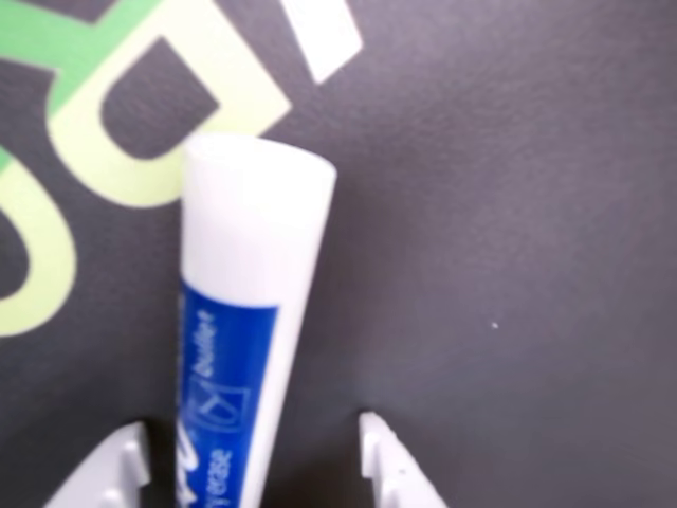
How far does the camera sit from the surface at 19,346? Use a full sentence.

From the lens, the surface at 19,346 is about 7 cm away.

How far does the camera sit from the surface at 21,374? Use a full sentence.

From the lens, the surface at 21,374 is about 7 cm away.

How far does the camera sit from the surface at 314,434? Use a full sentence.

From the lens, the surface at 314,434 is about 8 cm away.

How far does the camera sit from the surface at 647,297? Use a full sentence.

From the lens, the surface at 647,297 is about 7 cm away.

